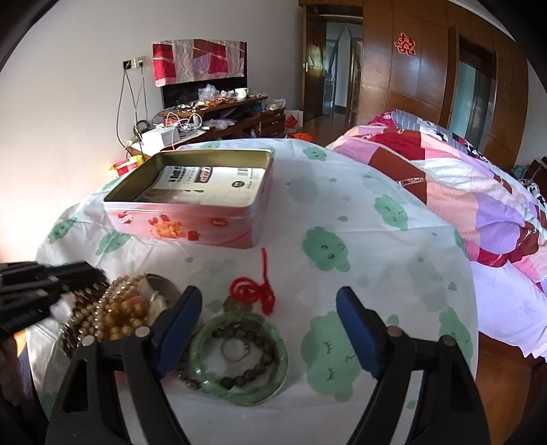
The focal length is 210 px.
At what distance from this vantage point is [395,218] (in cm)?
23.1

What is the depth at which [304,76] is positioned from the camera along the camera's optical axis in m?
2.431

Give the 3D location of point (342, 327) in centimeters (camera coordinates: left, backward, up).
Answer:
(-5.8, -14.2, -7.2)

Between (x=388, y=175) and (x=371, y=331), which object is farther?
(x=388, y=175)

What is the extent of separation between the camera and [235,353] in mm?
131

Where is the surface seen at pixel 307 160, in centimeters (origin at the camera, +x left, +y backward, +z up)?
(-7.1, -34.8, 12.7)

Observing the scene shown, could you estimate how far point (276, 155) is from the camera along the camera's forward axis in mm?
366

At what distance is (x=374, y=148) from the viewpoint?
0.505m

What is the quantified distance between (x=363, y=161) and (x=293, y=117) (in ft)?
7.803

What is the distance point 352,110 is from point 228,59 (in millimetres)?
3051

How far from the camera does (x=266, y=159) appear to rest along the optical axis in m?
0.292

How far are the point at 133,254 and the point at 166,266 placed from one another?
0.167 ft

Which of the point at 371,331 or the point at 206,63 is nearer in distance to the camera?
the point at 371,331

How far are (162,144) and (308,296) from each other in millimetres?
1149

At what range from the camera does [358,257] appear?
193 mm

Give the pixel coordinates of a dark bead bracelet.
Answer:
(246, 375)

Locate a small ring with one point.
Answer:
(234,349)

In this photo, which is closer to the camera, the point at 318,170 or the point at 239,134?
the point at 318,170

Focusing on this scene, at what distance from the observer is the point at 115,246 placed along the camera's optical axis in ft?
0.673
